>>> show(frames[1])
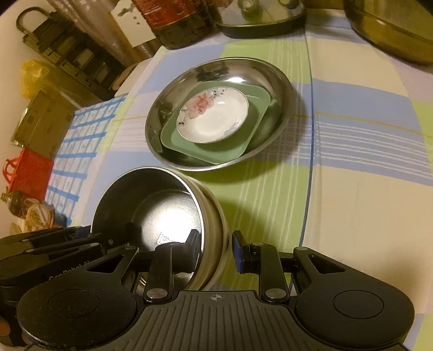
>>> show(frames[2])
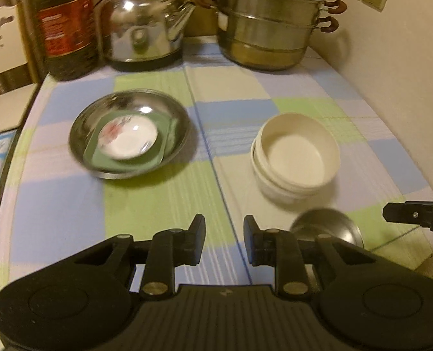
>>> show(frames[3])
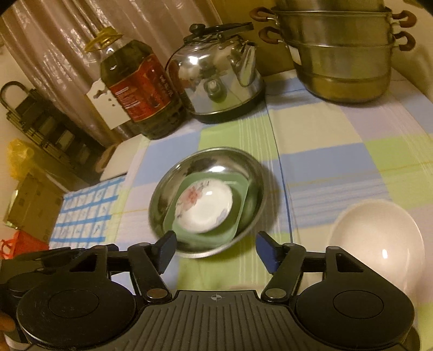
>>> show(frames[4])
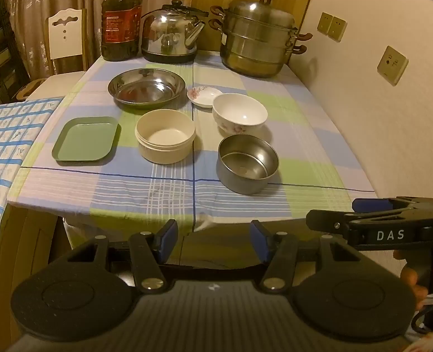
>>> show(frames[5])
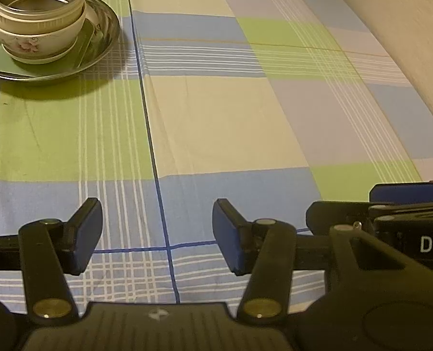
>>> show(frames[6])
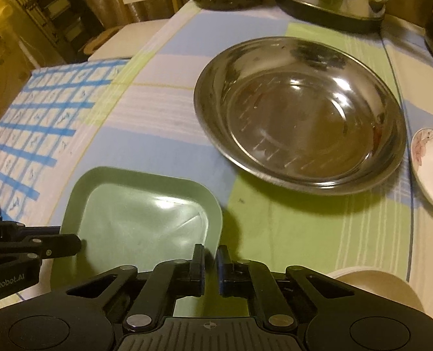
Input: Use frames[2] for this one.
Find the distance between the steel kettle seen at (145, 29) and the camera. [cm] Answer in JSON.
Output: {"answer_cm": 46.1}
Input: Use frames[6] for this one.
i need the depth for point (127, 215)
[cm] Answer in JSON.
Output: {"answer_cm": 17.0}
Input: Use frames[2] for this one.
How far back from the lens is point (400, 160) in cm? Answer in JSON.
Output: {"answer_cm": 42.6}
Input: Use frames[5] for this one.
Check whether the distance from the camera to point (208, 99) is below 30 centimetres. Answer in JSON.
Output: {"answer": false}
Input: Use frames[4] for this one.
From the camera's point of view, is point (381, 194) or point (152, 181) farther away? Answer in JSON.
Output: {"answer": "point (381, 194)"}
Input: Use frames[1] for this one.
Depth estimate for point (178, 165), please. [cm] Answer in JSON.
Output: {"answer_cm": 23.4}
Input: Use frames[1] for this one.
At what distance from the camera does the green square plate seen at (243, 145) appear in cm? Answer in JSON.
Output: {"answer_cm": 24.3}
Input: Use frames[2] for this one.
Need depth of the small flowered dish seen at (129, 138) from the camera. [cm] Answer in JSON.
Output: {"answer_cm": 39.4}
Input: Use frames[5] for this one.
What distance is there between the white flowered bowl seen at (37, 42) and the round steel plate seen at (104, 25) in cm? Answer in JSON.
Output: {"answer_cm": 12.1}
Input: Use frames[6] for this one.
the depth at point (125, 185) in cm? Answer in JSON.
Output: {"answer_cm": 17.7}
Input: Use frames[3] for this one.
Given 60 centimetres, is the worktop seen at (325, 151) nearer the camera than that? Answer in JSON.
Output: {"answer": true}
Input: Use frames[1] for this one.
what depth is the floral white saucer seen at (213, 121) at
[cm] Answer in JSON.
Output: {"answer_cm": 27.5}
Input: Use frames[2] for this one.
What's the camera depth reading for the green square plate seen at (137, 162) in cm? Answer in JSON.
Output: {"answer_cm": 37.1}
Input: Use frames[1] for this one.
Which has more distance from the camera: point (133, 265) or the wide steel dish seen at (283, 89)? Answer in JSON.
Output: {"answer": "wide steel dish seen at (283, 89)"}
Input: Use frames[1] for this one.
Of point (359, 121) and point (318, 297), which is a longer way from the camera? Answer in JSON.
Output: {"answer": "point (359, 121)"}
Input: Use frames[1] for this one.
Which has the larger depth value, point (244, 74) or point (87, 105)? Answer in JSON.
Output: {"answer": "point (87, 105)"}
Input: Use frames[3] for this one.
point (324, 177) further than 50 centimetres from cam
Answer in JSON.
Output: {"answer": false}
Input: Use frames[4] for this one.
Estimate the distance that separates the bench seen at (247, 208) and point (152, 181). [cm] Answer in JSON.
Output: {"answer_cm": 17.0}
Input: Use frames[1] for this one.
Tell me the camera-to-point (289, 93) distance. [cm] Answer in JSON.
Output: {"answer_cm": 22.0}
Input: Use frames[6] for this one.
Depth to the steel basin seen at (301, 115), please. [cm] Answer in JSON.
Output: {"answer_cm": 23.0}
